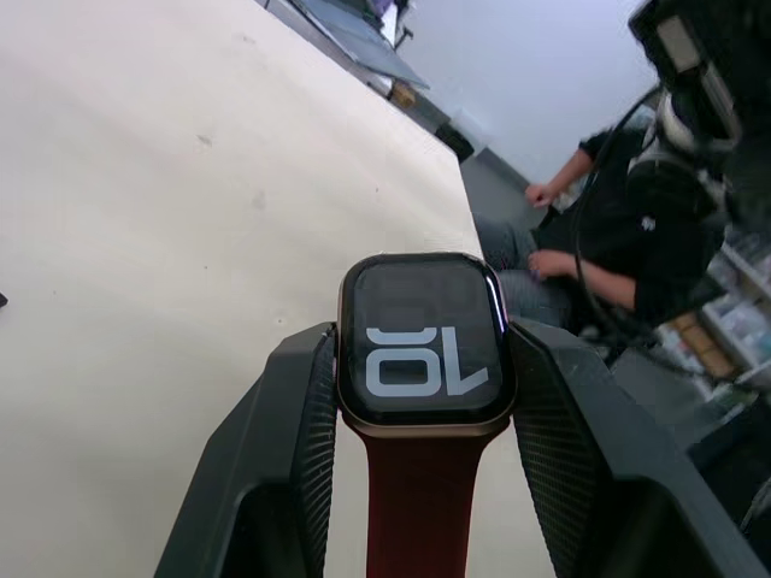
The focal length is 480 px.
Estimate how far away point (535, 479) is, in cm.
8.3
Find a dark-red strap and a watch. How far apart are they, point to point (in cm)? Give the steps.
Dark-red strap: pixel (422, 478), depth ≈ 9.1 cm
Watch: pixel (427, 384), depth ≈ 8.8 cm
Difference across the image ≈ 1.9 cm
Depth difference = 9.1 − 8.8 = 0.3 cm
Straight-line distance = √(difference across the image² + depth difference²) = √(1.9² + 0.3²) = 1.9 cm
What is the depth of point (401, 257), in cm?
11.1
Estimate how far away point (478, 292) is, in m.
0.102
